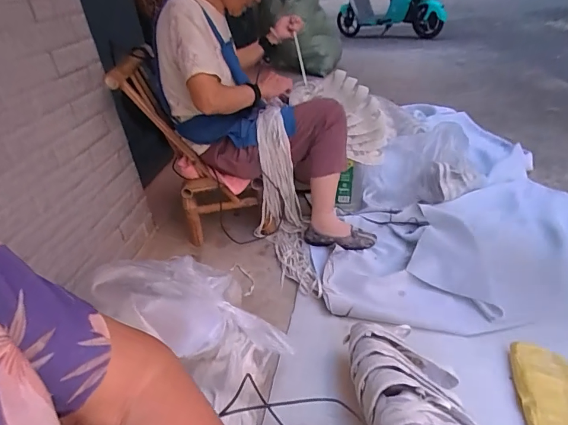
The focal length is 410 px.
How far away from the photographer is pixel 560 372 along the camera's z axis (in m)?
0.883

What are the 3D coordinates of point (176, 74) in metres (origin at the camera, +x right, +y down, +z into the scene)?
(-0.305, -0.391, 1.161)

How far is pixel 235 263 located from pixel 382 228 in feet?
1.620

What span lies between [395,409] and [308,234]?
2.254 ft

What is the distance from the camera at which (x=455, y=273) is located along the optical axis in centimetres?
114.7

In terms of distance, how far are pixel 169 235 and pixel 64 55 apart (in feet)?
2.211

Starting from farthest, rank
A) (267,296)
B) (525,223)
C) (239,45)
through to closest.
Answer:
(239,45), (525,223), (267,296)

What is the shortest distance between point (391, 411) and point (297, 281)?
1.719 feet

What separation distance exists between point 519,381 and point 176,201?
4.055ft

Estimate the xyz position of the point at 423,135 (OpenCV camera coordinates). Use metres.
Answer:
(0.515, -0.283, 1.509)

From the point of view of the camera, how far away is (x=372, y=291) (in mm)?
1131

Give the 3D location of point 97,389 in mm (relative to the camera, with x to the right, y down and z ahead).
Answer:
(-120, 114, 263)

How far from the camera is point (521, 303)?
1.052m

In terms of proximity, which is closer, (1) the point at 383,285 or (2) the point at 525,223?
(1) the point at 383,285

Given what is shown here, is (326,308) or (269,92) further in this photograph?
(269,92)

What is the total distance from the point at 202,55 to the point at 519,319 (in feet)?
3.490

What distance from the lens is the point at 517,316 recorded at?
102.3 cm

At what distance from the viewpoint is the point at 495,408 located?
82.6cm

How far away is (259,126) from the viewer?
126.5cm

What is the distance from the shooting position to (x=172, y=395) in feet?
0.932

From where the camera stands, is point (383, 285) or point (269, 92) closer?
point (383, 285)

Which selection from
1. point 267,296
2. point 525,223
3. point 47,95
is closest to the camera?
point 47,95

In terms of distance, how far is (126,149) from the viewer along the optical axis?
1.362 meters
